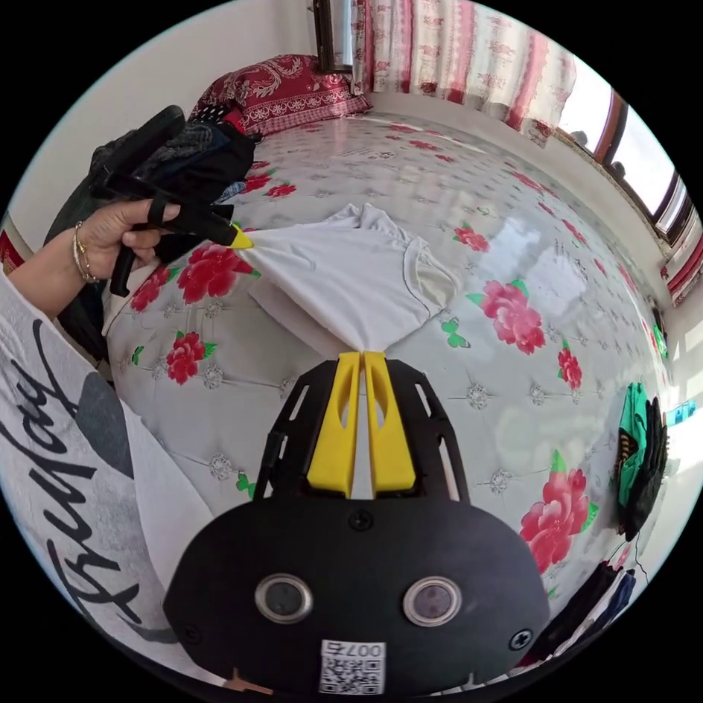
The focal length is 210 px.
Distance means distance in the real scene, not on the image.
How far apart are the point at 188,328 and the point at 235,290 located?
0.101 m

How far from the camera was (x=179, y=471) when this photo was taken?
0.629ft

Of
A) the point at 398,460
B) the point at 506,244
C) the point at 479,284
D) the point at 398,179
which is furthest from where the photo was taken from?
the point at 398,179

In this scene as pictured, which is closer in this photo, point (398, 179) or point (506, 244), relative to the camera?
point (506, 244)

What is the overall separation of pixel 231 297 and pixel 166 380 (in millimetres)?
168

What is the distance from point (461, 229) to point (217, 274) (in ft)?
1.635

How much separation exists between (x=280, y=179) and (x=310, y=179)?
0.101m

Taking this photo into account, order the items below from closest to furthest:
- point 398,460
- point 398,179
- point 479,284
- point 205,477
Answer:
point 398,460, point 205,477, point 479,284, point 398,179

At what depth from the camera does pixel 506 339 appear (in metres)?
0.274

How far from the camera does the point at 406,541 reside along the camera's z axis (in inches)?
1.44

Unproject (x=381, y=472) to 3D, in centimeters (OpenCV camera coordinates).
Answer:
(1.0, 3.8, 5.9)

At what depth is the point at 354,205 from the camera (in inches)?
15.69

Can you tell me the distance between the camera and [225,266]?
1.092 feet

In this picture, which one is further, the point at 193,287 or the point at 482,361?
the point at 193,287

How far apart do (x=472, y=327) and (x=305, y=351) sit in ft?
0.790

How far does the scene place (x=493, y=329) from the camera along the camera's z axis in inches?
11.00

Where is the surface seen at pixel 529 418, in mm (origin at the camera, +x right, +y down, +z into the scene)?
(260, 94, 227)

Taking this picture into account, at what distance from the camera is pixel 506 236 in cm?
38.1

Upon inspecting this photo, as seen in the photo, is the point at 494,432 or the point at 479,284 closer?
the point at 494,432

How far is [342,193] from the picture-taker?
0.424 meters

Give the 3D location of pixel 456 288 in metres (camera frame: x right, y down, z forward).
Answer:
(0.165, -0.101, 0.301)

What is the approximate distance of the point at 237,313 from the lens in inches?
11.26

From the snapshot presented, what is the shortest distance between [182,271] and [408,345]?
464 mm
